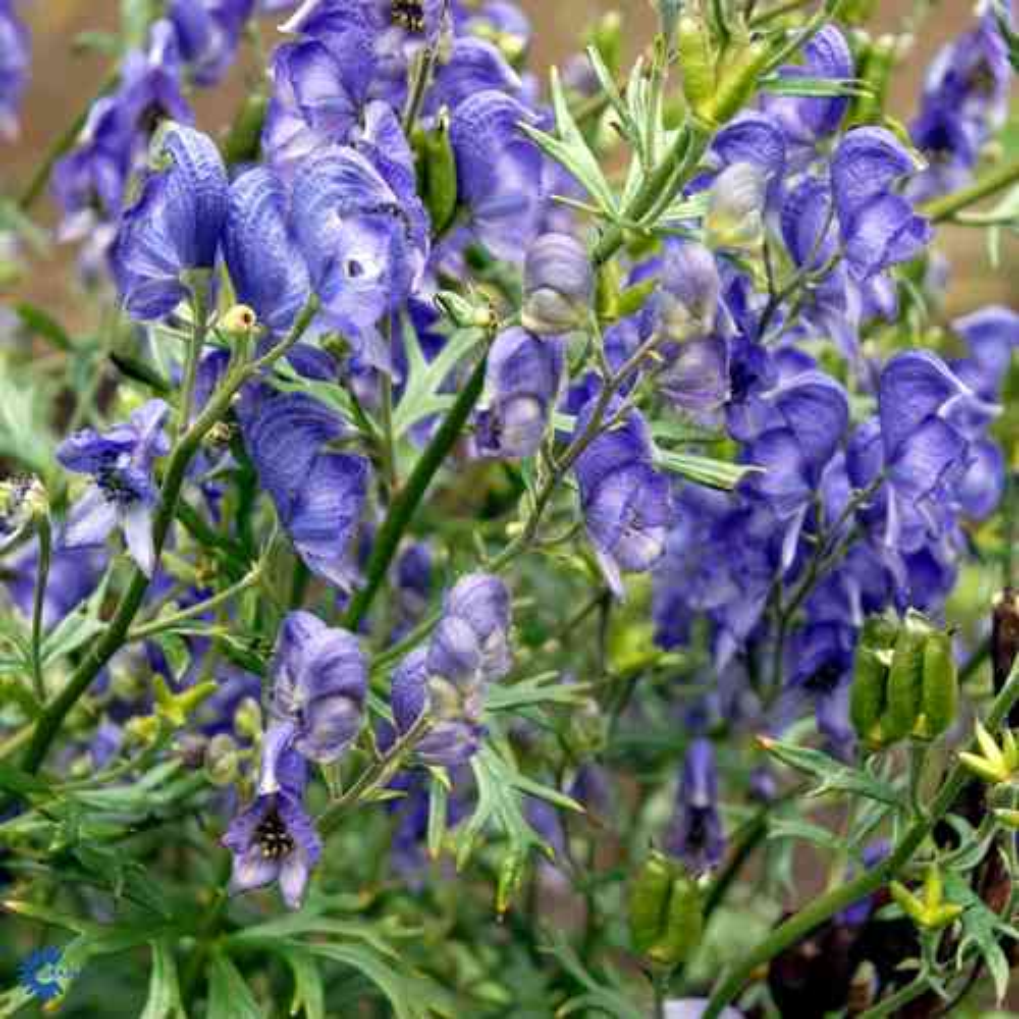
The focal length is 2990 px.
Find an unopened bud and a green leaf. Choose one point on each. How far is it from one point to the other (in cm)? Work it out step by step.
Unopened bud: pixel (557, 286), depth: about 38.9 cm
Green leaf: pixel (573, 149), depth: about 41.9 cm
Difference across the image: about 2.1 cm
Depth difference = 41.9 - 38.9 = 3.0 cm
Straight-line distance = sqrt(difference across the image^2 + depth difference^2) = sqrt(2.1^2 + 3.0^2) = 3.7 cm
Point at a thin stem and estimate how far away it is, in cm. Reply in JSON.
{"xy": [157, 541], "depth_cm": 41.1}
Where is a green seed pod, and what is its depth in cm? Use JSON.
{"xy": [905, 679], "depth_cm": 41.1}
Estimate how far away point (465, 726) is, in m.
0.40
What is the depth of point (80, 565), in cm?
54.0
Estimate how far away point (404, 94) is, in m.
0.45
